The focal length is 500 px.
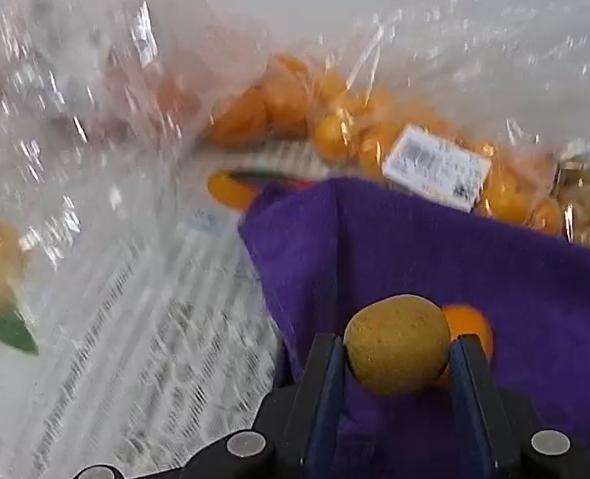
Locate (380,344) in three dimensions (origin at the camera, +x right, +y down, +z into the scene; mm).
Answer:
(20, 26, 119)

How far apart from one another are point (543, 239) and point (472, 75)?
0.128 m

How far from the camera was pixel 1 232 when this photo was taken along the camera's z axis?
0.647ft

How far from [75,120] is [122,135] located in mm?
24

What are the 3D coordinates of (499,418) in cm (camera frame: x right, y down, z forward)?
(3.7, 3.4, 8.4)

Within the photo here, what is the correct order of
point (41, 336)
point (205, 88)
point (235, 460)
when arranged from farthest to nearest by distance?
point (205, 88), point (41, 336), point (235, 460)

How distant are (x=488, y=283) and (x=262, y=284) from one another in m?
0.118

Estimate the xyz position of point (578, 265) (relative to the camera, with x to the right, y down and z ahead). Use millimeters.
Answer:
(146, 15, 230)

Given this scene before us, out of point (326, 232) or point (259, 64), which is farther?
point (259, 64)

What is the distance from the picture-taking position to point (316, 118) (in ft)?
1.005

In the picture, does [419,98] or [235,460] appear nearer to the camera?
[235,460]

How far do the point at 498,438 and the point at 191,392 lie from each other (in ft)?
0.400

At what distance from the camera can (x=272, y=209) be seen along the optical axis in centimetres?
22.6

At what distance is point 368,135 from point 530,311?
0.465ft

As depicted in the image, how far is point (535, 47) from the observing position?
0.962 ft

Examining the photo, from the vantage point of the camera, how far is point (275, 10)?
35.3 cm

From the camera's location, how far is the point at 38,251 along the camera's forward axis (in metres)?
0.205

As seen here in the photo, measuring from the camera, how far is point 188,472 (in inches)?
3.02

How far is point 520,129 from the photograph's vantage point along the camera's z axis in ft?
0.998

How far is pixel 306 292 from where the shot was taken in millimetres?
172

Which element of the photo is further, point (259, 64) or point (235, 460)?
point (259, 64)

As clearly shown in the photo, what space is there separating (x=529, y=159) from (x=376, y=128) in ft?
0.333

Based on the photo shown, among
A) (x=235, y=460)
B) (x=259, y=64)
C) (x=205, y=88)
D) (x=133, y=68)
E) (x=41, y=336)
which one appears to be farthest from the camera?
(x=259, y=64)
